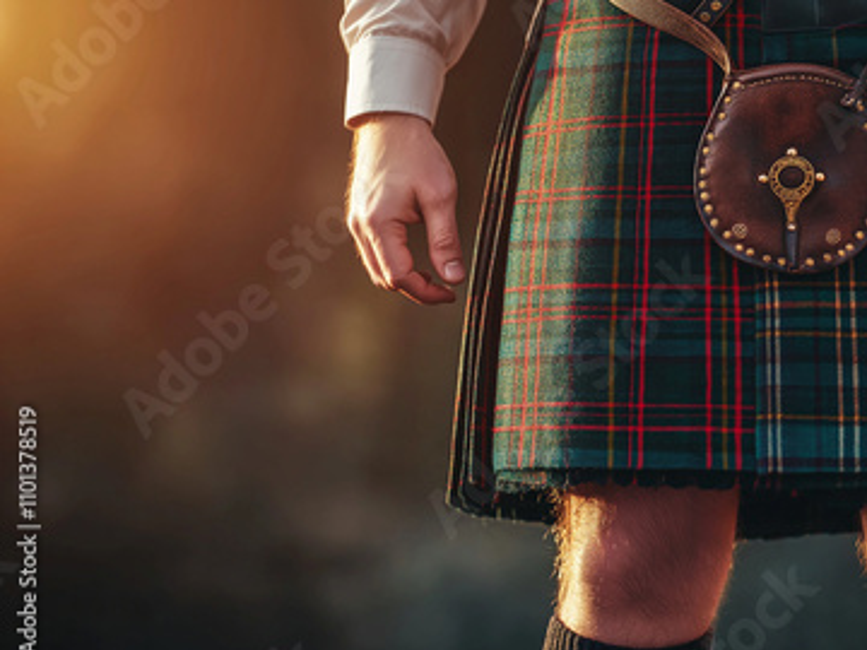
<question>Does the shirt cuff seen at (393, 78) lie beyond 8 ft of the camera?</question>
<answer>no</answer>
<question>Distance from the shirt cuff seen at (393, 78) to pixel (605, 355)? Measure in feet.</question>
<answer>0.9</answer>
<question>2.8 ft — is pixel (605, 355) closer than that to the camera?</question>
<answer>no</answer>
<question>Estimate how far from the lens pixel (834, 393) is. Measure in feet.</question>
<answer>4.3</answer>
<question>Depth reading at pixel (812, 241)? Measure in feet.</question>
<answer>4.3</answer>
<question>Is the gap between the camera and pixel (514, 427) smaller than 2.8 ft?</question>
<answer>no</answer>
